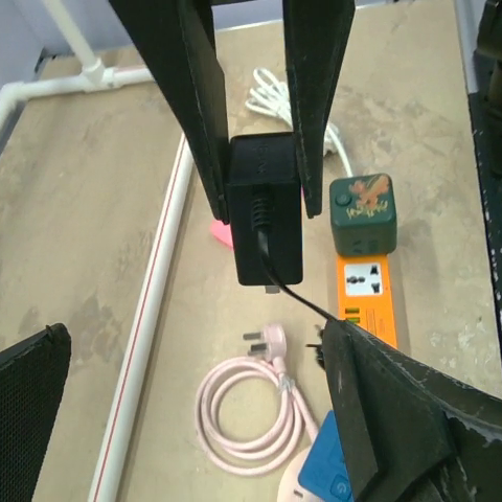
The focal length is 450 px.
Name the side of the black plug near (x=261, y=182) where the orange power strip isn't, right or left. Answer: Left.
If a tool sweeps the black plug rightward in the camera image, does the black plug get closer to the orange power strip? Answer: Yes.
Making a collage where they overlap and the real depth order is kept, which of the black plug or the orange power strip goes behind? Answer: The orange power strip.
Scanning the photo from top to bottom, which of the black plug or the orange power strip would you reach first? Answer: The black plug.
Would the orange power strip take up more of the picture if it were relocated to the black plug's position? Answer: Yes.
